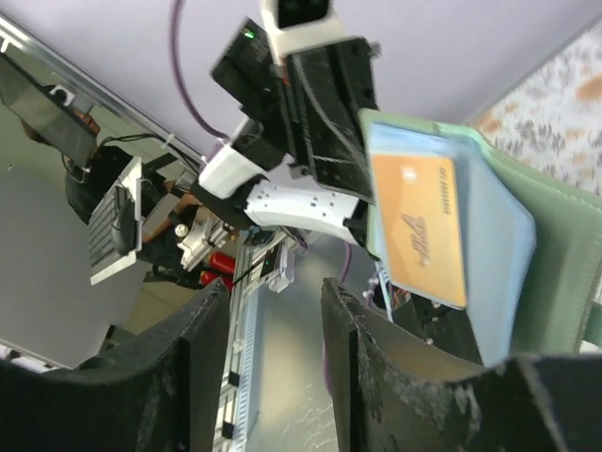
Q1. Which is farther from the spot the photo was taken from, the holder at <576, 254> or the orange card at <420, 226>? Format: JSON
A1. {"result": "orange card"}

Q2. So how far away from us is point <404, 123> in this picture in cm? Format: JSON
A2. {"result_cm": 22.1}

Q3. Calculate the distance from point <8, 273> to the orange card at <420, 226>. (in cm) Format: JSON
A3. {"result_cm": 232.1}

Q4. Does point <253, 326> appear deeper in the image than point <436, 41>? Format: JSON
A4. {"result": true}

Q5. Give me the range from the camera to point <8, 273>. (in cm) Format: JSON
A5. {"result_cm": 194.6}

